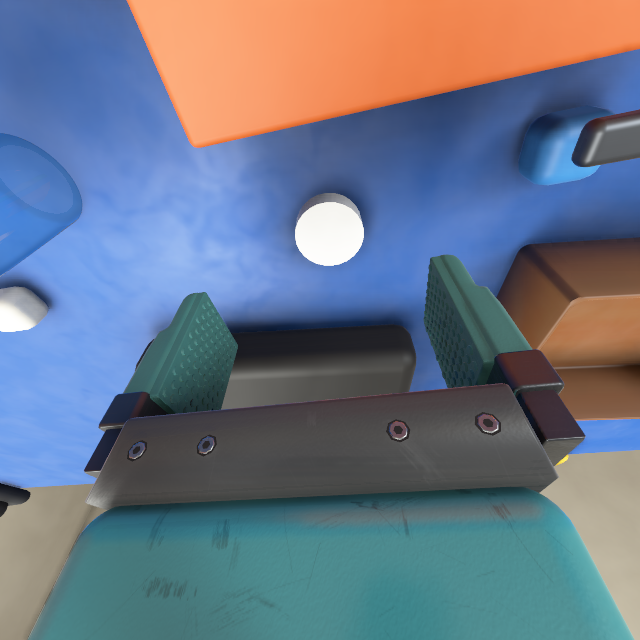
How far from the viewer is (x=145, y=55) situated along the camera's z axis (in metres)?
0.12

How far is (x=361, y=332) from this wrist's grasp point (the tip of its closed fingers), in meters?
0.09

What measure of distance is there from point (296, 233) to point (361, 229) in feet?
0.12

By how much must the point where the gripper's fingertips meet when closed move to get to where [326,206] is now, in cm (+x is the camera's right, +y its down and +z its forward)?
(0.3, -5.5, 2.1)

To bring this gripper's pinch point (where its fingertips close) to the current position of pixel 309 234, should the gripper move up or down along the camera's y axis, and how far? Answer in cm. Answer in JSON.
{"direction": "up", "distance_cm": 4.3}

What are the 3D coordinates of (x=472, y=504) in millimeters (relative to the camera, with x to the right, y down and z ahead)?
(26, 32, 49)

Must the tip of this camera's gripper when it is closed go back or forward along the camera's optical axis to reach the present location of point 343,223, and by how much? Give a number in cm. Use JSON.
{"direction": "forward", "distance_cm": 2.7}

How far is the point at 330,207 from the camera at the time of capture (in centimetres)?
15.2

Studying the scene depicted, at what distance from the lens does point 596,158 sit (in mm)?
87

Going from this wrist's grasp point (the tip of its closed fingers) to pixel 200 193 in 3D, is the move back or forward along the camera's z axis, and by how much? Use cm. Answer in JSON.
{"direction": "forward", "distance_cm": 2.9}

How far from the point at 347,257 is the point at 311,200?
3.9 cm

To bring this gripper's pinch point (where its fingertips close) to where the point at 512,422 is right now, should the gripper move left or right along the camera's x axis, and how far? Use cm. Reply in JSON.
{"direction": "right", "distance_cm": 3.8}

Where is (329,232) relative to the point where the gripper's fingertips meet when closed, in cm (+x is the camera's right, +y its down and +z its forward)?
(0.5, -4.4, 3.0)

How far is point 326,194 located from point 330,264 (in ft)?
0.13

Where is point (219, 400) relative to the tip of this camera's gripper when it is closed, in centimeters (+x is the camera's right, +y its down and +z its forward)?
(-4.4, 4.1, -0.8)

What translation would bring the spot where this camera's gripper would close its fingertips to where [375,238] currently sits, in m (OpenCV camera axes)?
(0.035, -0.046, 0.048)

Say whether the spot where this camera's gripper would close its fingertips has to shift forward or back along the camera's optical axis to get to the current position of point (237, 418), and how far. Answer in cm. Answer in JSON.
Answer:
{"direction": "back", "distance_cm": 6.3}

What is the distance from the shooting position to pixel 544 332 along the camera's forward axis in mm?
164

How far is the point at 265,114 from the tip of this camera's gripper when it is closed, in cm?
7.4

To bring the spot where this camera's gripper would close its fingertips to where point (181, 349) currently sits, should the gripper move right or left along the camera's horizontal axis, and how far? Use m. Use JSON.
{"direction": "left", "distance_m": 0.050}
